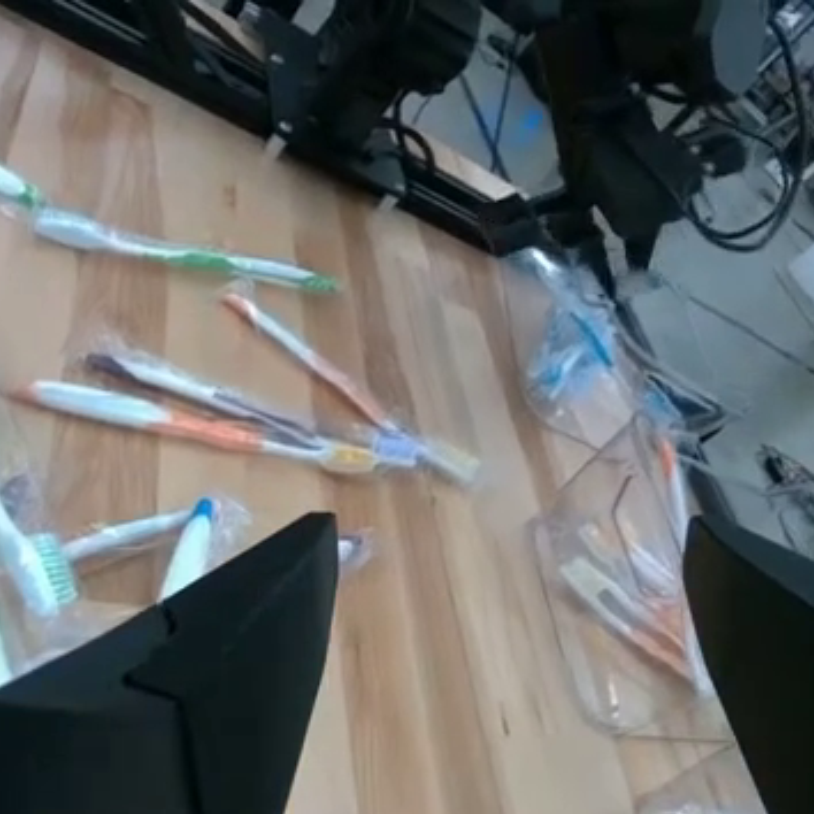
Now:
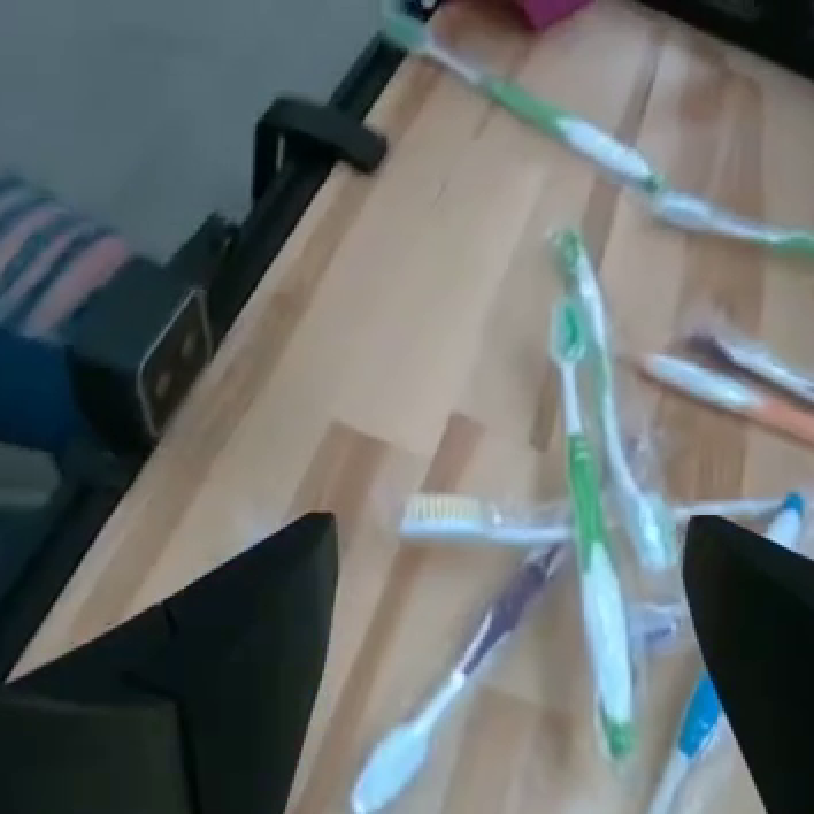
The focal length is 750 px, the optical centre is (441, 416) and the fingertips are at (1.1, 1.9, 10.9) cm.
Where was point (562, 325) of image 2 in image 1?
out of view
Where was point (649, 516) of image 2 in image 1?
[34, 558]
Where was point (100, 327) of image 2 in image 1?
out of view
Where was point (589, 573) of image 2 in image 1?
out of view
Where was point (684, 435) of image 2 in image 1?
[87, 462]
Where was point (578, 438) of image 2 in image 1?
out of view
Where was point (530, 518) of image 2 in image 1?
out of view
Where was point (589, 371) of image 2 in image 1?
out of view
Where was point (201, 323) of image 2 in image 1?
out of view
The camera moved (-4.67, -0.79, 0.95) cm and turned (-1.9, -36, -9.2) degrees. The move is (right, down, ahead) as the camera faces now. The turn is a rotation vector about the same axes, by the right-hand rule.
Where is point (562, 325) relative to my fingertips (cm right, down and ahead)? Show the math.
Same point in image 1: out of view, so can't triangulate
Depth by eye ≈ 31.6 cm
Right of the camera = (x - centre x) * depth / focal length = (562 - 441) * 31.6 / 750 = 5.1 cm
Down from the camera = (y - centre y) * depth / focal length = (325 - 416) * 31.6 / 750 = -3.8 cm
Offset = (right, down, depth) - fingertips = (5.1, -3.8, 31.6) - (1.1, 1.9, 10.9) = (4.0, -5.7, 20.7) cm
Would the fingertips close on that exact spot? no
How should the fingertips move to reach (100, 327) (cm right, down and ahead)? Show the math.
Same point in image 1: out of view, so can't triangulate
Depth by eye ≈ 23.4 cm
Right of the camera = (x - centre x) * depth / focal length = (100 - 441) * 23.4 / 750 = -10.6 cm
Down from the camera = (y - centre y) * depth / focal length = (327 - 416) * 23.4 / 750 = -2.8 cm
Offset = (right, down, depth) - fingertips = (-10.6, -2.8, 23.4) - (1.1, 1.9, 10.9) = (-11.7, -4.7, 12.5) cm
Would the fingertips close on that exact spot? no
